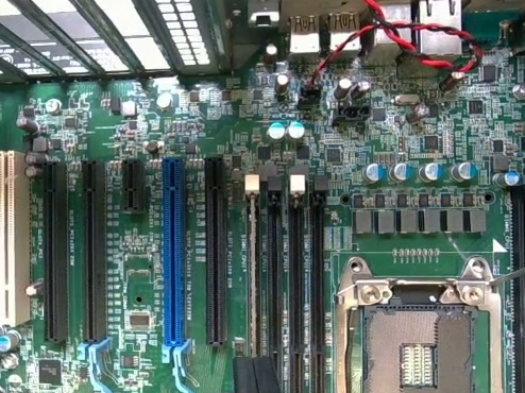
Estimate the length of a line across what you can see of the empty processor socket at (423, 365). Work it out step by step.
Actual size ~ 5.0 cm
Edges: (364, 364), (471, 366)
Size in the image = sqrt((471 - 364)**2 + (366 - 364)**2) = 107 px
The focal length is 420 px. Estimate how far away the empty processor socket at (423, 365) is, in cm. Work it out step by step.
Depth = focal length * actual size / size in the image = 420 * 5.0 / 107 = 19.6 cm
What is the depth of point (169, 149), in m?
0.21
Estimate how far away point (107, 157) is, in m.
0.21
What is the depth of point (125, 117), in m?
0.21
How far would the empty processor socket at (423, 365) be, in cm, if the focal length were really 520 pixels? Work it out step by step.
Depth = focal length * actual size / size in the image = 520 * 5.0 / 107 = 24.3 cm
